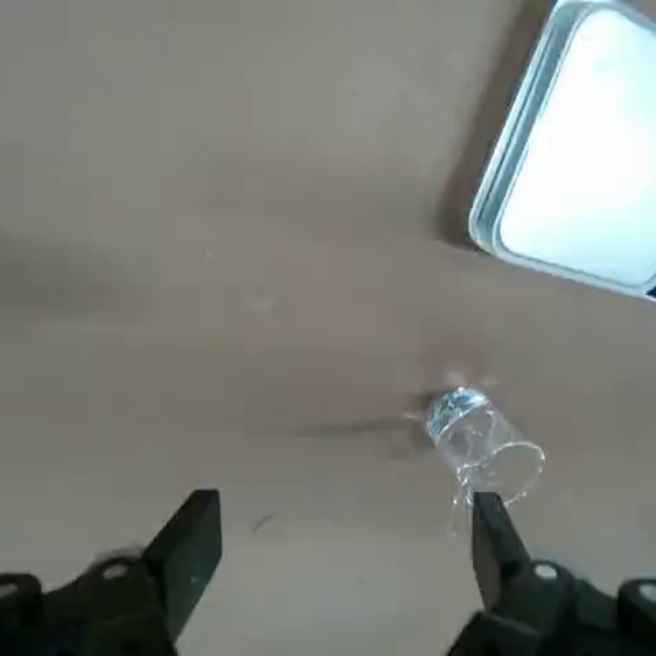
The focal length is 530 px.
[request] To center the balance at (625, 152) on the gripper's axis, what sideways and vertical motion is required? Tell me briefly.
[reply] Go 15.2 cm right and 13.8 cm up.
[request] After a 29 cm push forward along its pointing axis, is the end effector still shy of the balance at (625, 152)? Yes or no?
[reply] no
